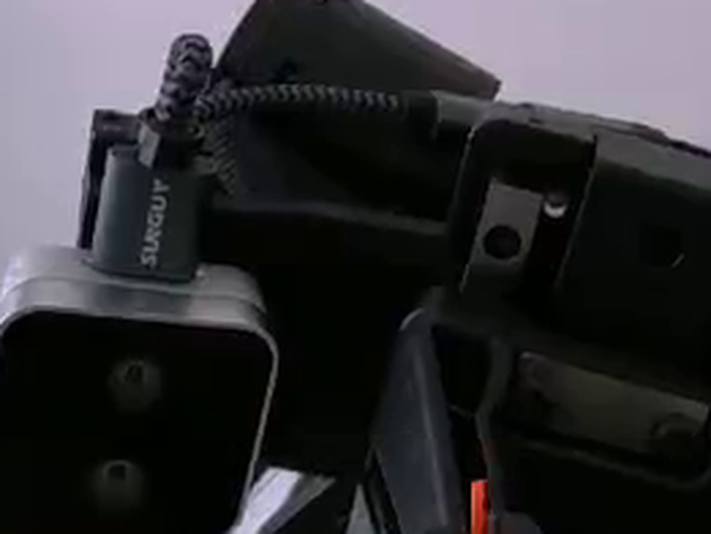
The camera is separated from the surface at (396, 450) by 15.0cm.
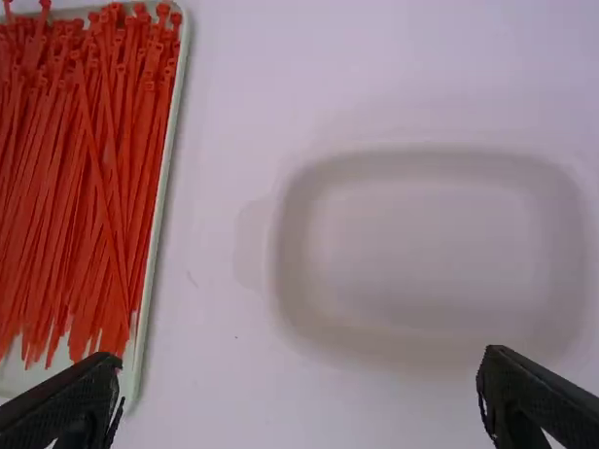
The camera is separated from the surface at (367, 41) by 29.9cm.
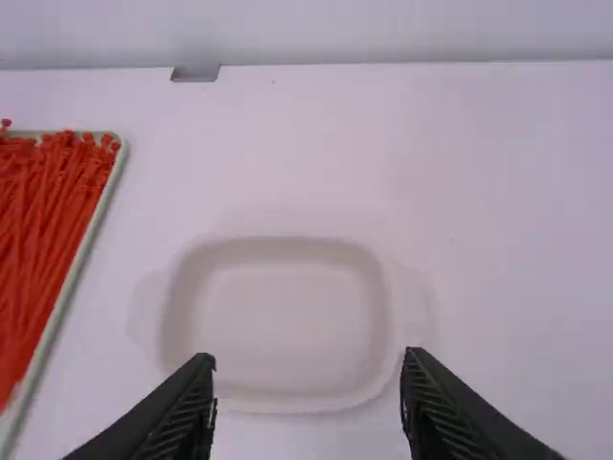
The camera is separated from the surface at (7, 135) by 46.2cm.
